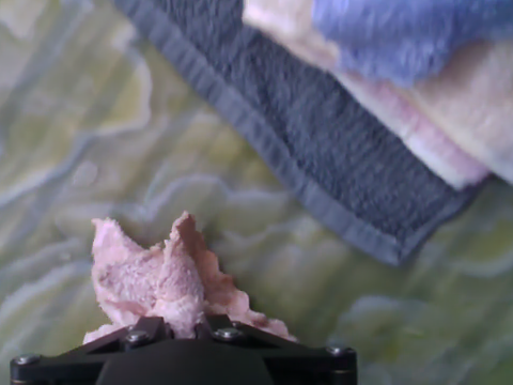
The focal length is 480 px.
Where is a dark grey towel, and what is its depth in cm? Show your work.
Location: (344, 165)
Edges: (254, 148), (317, 69)
Span in pixels = sqrt((317 - 254)^2 + (148 - 69)^2) = 101 px
Actual span ≈ 5.0 cm
Depth = focal length * actual span / span in pixels = 480 * 5.0 / 101 = 23.8 cm
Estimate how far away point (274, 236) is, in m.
0.27
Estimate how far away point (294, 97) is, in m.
0.25
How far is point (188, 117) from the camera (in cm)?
26.0
